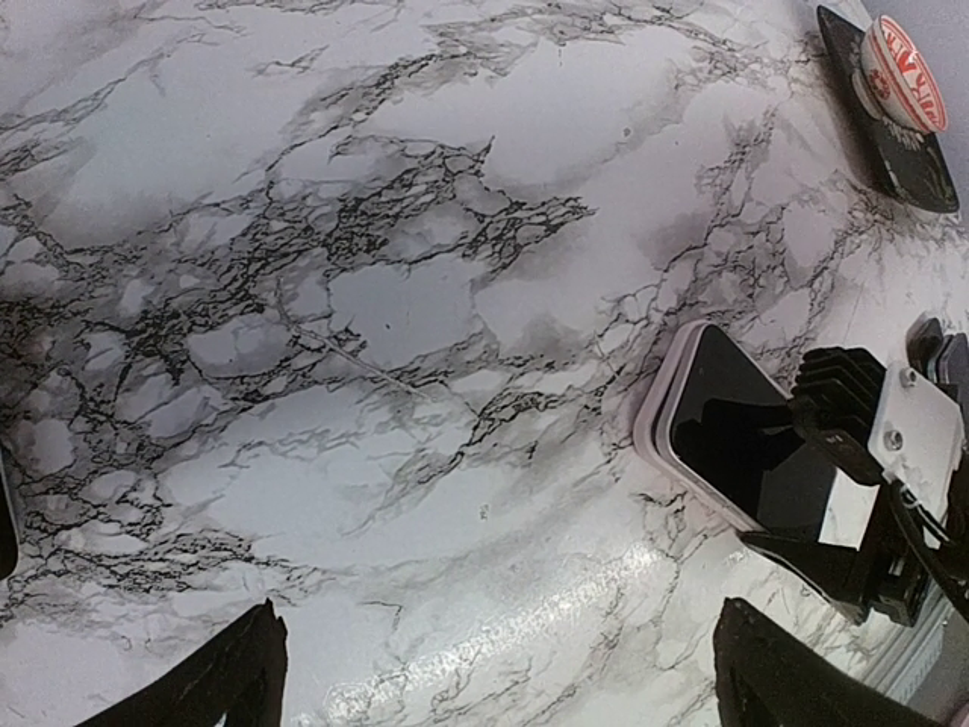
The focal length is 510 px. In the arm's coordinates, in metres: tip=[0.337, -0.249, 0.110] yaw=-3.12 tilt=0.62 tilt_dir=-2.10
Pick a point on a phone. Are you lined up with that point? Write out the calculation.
Phone: at (742, 461)
Where the gripper would land if it went straight down: (407, 535)
Error right in the picture ~ 0.151 m
Error up in the picture ~ 0.022 m
Picture right, in the arm's axes = (cos(yaw), sin(yaw)) = (cos(-3.12), sin(-3.12)) = (-1.000, -0.022)
Picture up, in the arm's axes = (-sin(yaw), cos(yaw)) = (0.022, -1.000)
Move = error right * picture right + error up * picture up = 0.151 * (-1.000, -0.022) + 0.022 * (0.022, -1.000) = (-0.151, -0.025) m
New position = tip + move = (0.337, -0.249) + (-0.151, -0.025) = (0.186, -0.274) m
Length of the move = sqrt((-0.151)**2 + (-0.025)**2) = 0.153 m
Lined up (within 0.02 m)? 0.153 >= 0.02, so no
